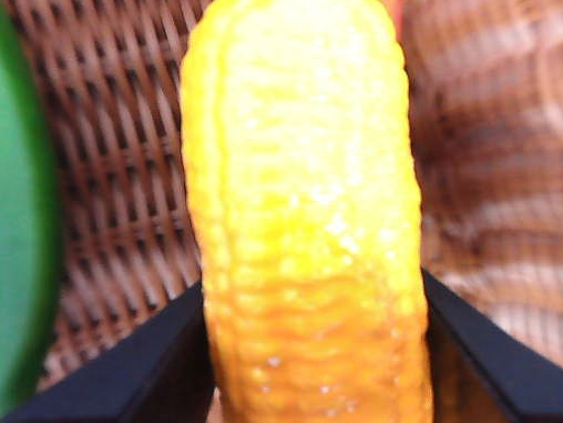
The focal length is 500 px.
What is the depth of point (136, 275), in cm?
13.9
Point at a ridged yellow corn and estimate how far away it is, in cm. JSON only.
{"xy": [305, 202], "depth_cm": 7.9}
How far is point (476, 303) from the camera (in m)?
0.15
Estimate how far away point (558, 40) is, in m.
0.11
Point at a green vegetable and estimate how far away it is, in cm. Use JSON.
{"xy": [0, 224], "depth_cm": 11.7}
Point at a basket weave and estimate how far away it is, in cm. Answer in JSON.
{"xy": [112, 57], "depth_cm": 13.4}
